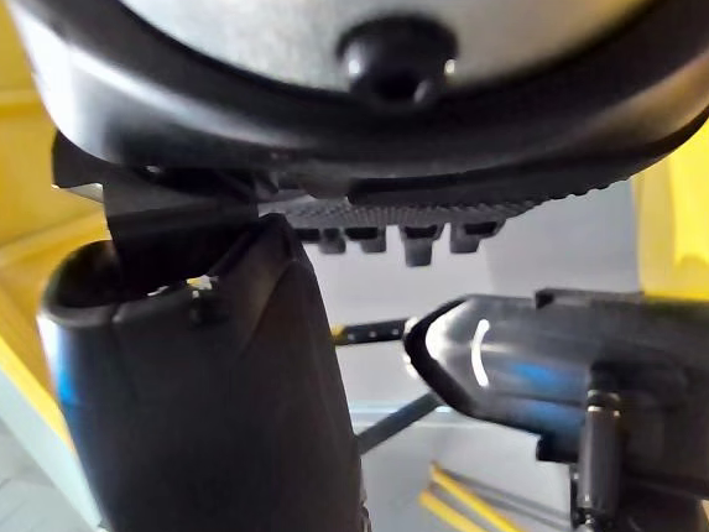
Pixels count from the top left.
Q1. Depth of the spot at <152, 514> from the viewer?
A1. 5.6 cm.

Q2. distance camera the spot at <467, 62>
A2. 5.1 cm.

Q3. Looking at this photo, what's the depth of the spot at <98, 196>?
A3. 7.0 cm.

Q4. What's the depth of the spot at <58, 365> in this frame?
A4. 5.0 cm.

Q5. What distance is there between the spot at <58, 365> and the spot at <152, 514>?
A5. 2.7 cm.

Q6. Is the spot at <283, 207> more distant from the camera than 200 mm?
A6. No.

